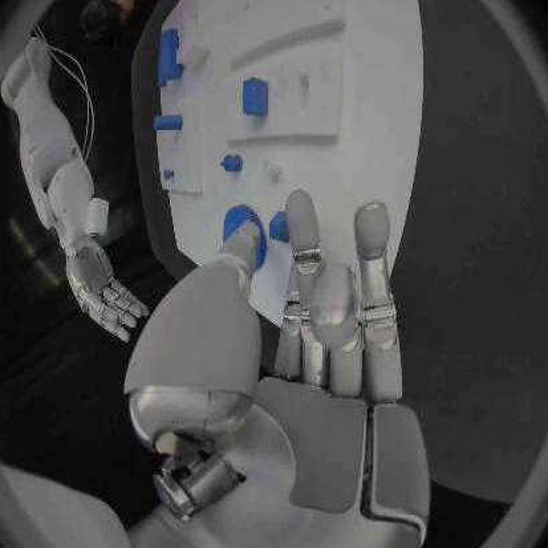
Estimate the distance from the camera to the surface at column 240, row 175. Answer in cm. Leave out the unit.
17.4
I want the one farther from the camera, the surface at column 280, row 205 or the surface at column 366, row 86.
surface at column 280, row 205
Please give distance of the surface at column 280, row 205 from the surface at column 366, row 86. Answer in cm. Leave out the unit.
10.1
Find the depth of the surface at column 337, row 97. Answer in cm. Leave out the unit.
9.1
At what distance from the camera does the surface at column 207, row 202 appear? Answer in cm. Leave out the unit.
22.8
